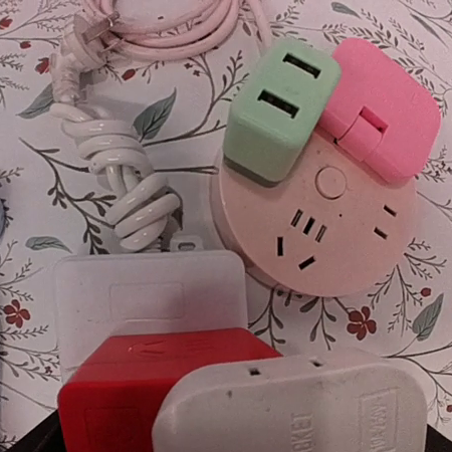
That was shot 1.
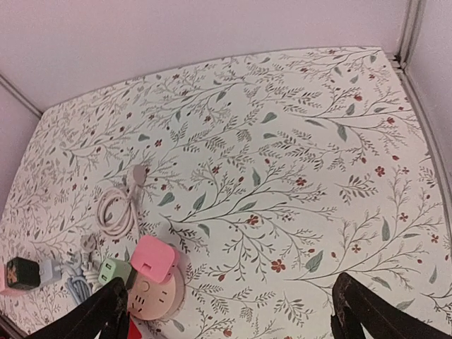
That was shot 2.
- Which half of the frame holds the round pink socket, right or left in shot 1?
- right
